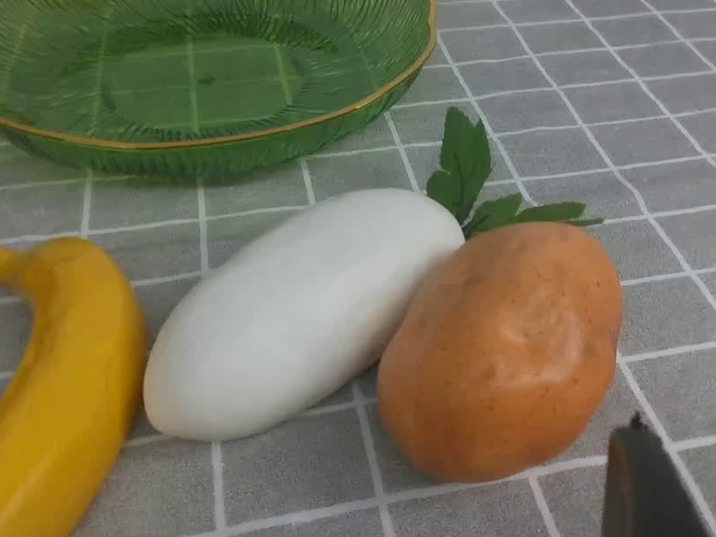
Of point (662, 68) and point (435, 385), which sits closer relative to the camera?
point (435, 385)

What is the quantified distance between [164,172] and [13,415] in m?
0.158

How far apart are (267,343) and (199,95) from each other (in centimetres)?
22.7

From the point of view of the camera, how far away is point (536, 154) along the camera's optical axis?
39.5cm

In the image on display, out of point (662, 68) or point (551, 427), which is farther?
point (662, 68)

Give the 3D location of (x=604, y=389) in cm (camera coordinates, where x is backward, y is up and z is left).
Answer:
(-24.0, -3.7, -7.5)

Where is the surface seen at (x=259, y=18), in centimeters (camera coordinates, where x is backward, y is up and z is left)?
(-50.0, 15.2, 5.9)

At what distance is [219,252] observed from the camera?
341mm

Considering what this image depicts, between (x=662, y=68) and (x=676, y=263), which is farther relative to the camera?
(x=662, y=68)

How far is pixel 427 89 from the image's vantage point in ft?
1.472

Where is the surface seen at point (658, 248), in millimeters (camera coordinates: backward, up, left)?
(-336, 9, -128)

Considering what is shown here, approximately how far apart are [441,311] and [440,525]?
0.064 meters

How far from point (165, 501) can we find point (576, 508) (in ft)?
0.412

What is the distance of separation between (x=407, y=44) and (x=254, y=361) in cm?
24.2

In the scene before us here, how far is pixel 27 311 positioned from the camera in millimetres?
317

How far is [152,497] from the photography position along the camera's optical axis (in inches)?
9.86

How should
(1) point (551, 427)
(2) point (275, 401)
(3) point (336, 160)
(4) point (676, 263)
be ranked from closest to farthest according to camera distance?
(1) point (551, 427) → (2) point (275, 401) → (4) point (676, 263) → (3) point (336, 160)

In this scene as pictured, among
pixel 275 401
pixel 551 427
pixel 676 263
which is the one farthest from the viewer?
pixel 676 263

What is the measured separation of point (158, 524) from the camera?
243mm

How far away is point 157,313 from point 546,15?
1.117ft

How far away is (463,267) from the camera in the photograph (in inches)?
9.98

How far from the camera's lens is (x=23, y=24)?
46.4 centimetres

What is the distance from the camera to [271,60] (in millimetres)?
473
